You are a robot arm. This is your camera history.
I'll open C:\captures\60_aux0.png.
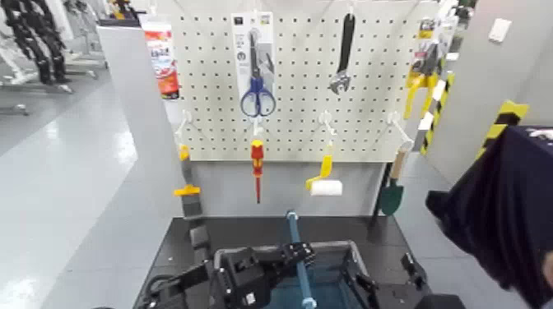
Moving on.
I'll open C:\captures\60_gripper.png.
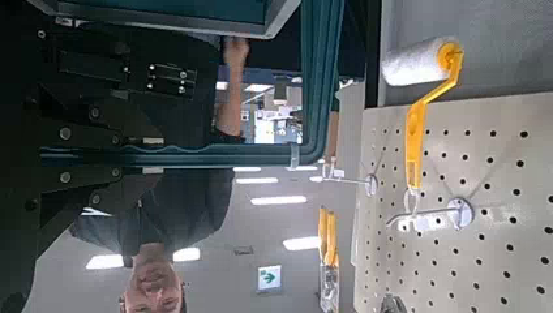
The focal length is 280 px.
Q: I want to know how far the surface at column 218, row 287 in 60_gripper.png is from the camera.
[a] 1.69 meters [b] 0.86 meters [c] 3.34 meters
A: c
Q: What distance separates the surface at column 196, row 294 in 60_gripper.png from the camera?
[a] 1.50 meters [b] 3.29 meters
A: b
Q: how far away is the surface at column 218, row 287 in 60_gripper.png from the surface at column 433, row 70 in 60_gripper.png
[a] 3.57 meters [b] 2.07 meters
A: a
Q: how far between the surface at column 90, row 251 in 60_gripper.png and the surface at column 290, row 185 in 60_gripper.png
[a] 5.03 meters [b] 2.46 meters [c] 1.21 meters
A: b
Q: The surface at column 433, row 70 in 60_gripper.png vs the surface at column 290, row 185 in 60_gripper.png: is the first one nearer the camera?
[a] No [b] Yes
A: b
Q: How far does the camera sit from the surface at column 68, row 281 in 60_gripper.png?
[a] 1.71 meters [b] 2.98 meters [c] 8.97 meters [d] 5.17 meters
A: b
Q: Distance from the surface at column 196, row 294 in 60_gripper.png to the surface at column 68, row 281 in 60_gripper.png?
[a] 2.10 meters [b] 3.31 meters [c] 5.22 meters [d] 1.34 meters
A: d
